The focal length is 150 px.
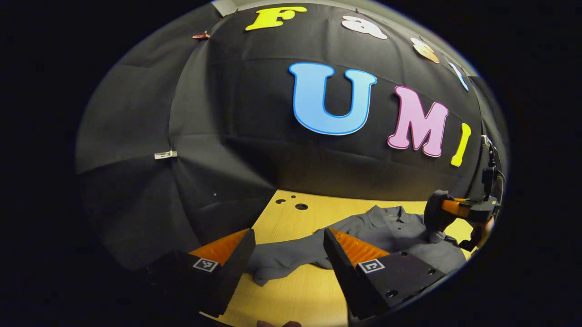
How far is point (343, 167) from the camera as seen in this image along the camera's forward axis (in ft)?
1.958

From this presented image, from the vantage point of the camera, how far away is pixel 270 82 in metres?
0.470

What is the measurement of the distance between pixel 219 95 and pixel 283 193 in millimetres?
603

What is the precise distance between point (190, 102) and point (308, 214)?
2.391 feet

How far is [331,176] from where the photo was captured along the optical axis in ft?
2.072

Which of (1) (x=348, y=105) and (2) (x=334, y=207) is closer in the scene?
(1) (x=348, y=105)

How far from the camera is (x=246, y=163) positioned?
65.5 cm

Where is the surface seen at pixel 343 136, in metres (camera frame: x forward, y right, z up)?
(0.529, 0.205, 0.131)

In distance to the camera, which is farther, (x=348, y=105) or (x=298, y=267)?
(x=348, y=105)

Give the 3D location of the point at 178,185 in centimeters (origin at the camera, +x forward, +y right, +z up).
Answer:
(47.3, -46.4, -8.7)

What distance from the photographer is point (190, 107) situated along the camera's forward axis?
0.464 m

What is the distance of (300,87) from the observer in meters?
0.462

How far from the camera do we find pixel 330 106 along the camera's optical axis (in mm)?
481

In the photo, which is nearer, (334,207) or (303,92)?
(303,92)

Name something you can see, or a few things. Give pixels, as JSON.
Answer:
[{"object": "tabletop", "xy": [291, 295]}]

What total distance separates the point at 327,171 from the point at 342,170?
0.067 m

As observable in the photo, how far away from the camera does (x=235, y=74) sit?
1.519ft

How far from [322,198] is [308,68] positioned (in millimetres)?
648
